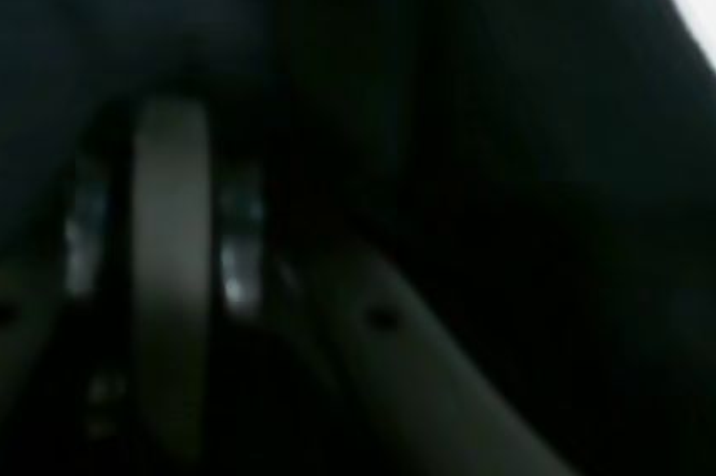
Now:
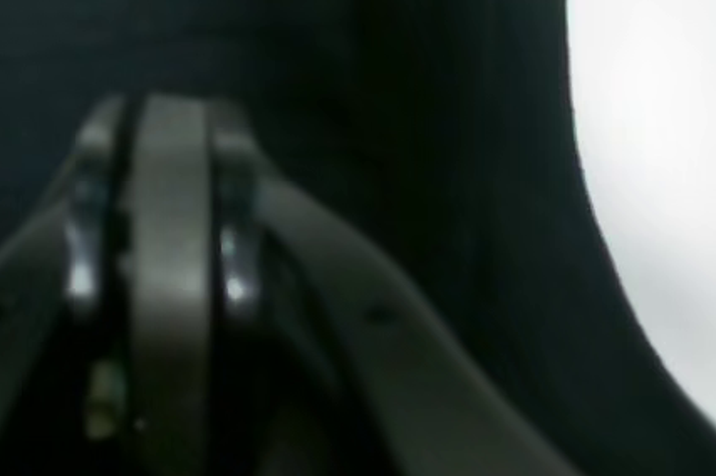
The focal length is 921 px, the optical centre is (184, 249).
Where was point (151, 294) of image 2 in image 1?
moved
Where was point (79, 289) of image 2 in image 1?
on the gripper
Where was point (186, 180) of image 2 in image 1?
on the gripper
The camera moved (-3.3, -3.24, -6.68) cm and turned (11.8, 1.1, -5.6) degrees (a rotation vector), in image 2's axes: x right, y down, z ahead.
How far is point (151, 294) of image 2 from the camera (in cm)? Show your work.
In image 1: it moved, so can't triangulate
Depth ≈ 9.3 cm
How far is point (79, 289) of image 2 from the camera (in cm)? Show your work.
In image 1: it moves with the camera, so can't triangulate
Depth ≈ 9.1 cm
